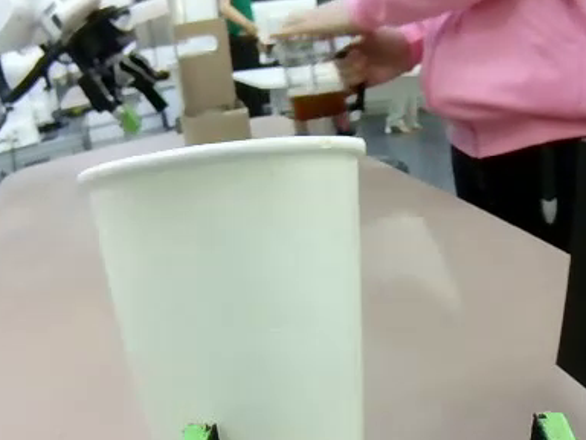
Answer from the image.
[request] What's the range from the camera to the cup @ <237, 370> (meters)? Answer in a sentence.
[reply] The camera is separated from the cup @ <237, 370> by 0.136 meters.
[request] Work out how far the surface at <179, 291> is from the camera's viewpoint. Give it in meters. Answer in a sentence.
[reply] From where the picture was taken, the surface at <179, 291> is about 0.133 meters away.
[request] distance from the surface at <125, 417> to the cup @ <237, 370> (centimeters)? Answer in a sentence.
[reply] Going straight from the surface at <125, 417> to the cup @ <237, 370> covers 21.4 centimeters.
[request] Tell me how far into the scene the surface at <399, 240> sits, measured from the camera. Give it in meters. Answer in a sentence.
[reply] Relative to the camera, the surface at <399, 240> sits at a depth of 0.510 meters.
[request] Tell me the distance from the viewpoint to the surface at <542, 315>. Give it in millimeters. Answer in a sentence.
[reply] The camera is separated from the surface at <542, 315> by 361 millimeters.
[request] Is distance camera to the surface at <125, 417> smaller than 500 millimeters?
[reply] Yes.
